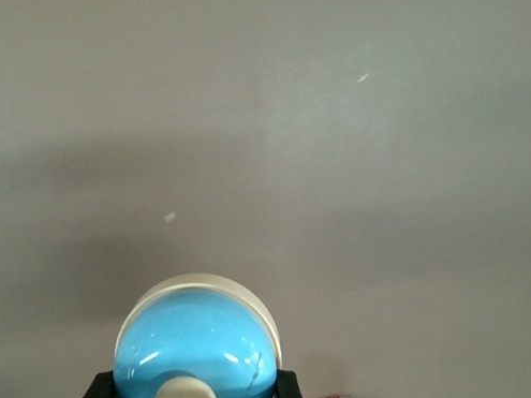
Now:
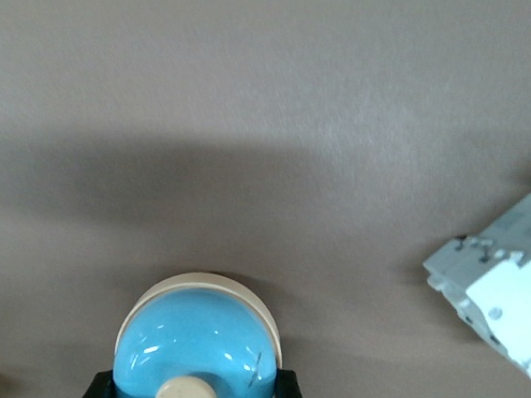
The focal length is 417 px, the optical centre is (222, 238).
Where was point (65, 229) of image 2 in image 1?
[402, 312]
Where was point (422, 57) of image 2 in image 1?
out of view
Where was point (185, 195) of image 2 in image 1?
[462, 282]
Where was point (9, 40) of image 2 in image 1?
[368, 230]
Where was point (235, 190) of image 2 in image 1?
[486, 273]
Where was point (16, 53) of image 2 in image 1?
[372, 235]
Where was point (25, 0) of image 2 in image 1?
[375, 211]
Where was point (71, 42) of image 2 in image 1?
[399, 224]
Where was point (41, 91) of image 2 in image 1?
[386, 250]
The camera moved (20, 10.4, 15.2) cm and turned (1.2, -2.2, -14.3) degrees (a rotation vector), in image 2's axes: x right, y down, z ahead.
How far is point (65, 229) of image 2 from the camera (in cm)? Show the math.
Same point in image 1: (402, 312)
Lens distortion: small
With the camera's turn undone = (402, 312) rotated by (-1.2, 2.2, 14.3) degrees = (396, 367)
Shift in x = 396 - 65 = 331 px
Pixels from centre = 396 - 222 = 174 px
Depth = (focal length * move right - pixels from centre * move ahead) / shift = (417 * 20 - 174 * 15.2) / 331 = (8340 - 2644.8) / 331 = 5695.2 / 331 = 17.2 cm
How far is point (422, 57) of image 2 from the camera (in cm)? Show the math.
Same point in image 1: out of view, so can't triangulate
Depth by eye ≈ 14.6 cm
